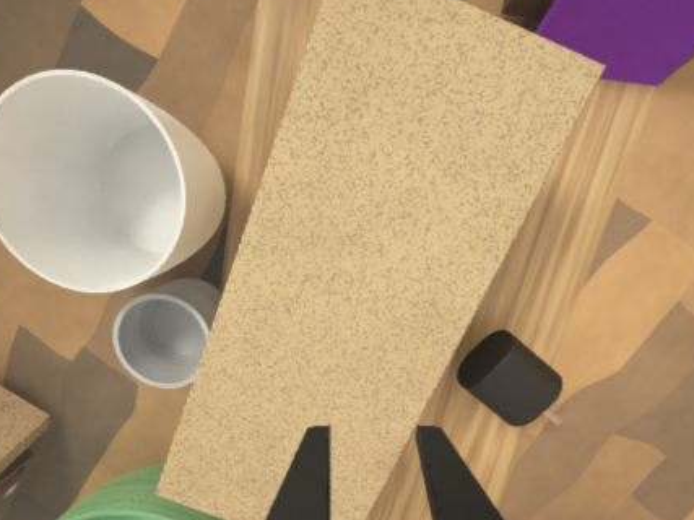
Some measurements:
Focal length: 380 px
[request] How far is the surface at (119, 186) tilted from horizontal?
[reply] Approx. 0°
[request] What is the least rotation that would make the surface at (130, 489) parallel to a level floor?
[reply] Approx. 82°
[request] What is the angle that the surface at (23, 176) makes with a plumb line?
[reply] Approx. 2°
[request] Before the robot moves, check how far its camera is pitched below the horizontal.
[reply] Approx. 81°
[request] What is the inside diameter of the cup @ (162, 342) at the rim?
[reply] Approx. 52 millimeters
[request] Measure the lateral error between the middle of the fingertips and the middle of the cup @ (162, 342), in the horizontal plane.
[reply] Approx. 115 millimeters
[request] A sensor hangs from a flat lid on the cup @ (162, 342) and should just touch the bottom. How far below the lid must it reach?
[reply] Approx. 40 millimeters
